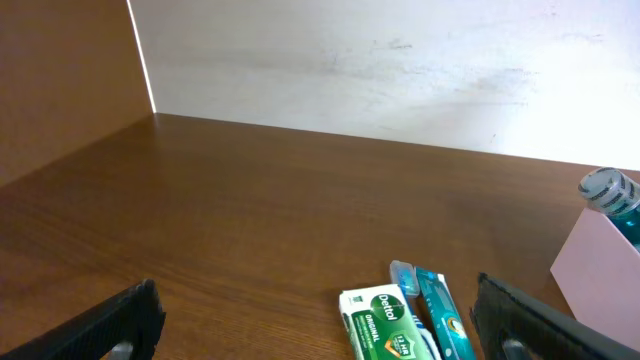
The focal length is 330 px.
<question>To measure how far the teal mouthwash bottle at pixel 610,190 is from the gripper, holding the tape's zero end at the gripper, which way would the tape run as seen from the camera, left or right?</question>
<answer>Right.</answer>
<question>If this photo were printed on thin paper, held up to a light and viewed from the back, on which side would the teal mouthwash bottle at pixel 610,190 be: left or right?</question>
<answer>Left.</answer>
